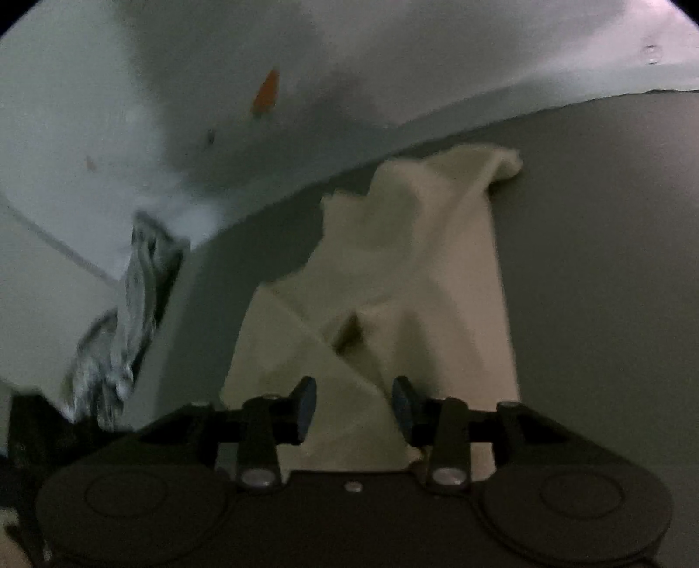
the camera and the point at column 334, row 551 less than 0.021 m apart? True or false? -> false
the camera and the point at column 154, row 456 less than 0.04 m apart? True or false? -> false
the camera and the point at column 582, row 431 less than 0.06 m apart? True or false? -> false
